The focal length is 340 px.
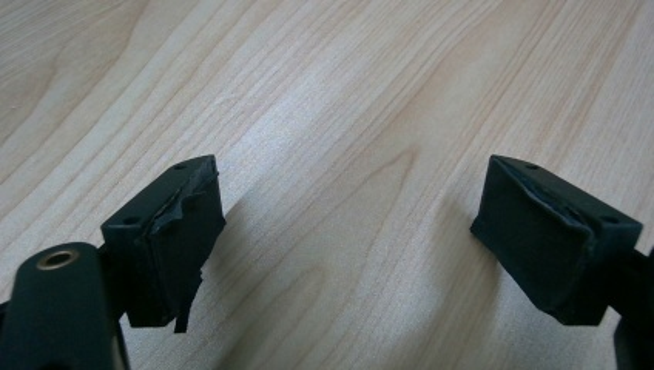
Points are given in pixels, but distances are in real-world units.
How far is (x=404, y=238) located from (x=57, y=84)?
0.136 m

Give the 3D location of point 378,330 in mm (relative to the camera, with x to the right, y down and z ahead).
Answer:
(14, 39, 88)

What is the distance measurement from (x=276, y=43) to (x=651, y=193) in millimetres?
138

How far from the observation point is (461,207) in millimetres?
103

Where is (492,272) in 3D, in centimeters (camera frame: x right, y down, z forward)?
(4.7, 2.5, 9.5)

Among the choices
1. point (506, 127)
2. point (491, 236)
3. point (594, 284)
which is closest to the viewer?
point (594, 284)

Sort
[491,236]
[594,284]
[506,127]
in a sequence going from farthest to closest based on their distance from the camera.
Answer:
1. [506,127]
2. [491,236]
3. [594,284]

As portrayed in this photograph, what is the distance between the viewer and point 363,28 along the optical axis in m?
0.135

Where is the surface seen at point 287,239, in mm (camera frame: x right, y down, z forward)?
(-12, 16, 99)

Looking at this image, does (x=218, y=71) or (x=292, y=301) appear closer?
(x=292, y=301)

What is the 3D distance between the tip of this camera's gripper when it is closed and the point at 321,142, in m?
0.020

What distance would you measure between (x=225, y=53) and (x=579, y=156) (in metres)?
0.132

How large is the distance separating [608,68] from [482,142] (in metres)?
0.065

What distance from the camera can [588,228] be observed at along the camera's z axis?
62mm

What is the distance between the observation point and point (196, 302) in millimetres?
91

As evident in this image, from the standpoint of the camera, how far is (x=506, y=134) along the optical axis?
114 millimetres

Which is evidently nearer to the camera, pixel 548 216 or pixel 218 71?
pixel 548 216

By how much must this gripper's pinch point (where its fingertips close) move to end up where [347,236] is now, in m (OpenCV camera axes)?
(-0.004, 0.013, -0.012)

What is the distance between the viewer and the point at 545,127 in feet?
0.380

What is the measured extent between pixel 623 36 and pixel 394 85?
3.87 inches

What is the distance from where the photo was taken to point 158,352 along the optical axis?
0.086m

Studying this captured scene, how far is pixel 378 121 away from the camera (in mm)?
116

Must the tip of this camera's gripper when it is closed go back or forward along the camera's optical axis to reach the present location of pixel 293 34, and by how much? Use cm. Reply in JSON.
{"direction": "forward", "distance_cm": 2.2}

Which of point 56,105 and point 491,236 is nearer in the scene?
point 491,236

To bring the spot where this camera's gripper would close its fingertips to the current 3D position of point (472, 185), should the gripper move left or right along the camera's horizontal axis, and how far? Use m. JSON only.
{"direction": "right", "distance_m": 0.037}

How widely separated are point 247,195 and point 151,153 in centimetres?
3.7

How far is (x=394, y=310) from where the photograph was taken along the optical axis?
0.090 meters
